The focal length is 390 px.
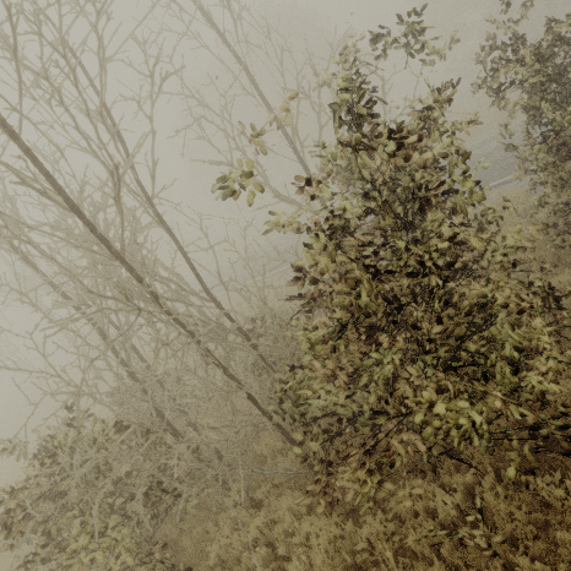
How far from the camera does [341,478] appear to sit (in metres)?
5.00

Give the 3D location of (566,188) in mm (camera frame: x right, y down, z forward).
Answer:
(5429, -1934, 7580)

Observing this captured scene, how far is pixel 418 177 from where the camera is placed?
3495mm

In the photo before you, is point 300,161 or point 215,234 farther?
point 215,234

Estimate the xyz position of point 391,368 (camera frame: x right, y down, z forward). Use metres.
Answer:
(0.92, 0.69, 3.56)

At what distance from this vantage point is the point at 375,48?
520 cm

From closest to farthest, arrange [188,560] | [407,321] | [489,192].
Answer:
1. [407,321]
2. [188,560]
3. [489,192]

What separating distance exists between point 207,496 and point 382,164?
286 inches

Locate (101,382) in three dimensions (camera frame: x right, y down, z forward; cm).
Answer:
(-1016, 518, 2195)

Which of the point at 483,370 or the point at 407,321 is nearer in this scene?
the point at 407,321

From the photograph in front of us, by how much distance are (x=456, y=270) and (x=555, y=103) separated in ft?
13.4

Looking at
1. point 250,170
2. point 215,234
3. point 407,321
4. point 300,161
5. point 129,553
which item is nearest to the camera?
point 250,170

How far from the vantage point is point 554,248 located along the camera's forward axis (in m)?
7.77

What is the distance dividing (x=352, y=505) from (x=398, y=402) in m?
2.81

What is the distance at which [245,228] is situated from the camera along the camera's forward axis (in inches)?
314

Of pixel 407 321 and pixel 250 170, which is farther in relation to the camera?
pixel 407 321

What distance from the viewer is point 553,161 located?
662cm

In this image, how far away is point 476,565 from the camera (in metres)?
5.07

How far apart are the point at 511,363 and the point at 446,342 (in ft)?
2.79

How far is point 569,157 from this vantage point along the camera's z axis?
6416mm

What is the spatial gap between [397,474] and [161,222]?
5.32m

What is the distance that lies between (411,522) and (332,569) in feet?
4.13

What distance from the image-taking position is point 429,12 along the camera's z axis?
33941mm
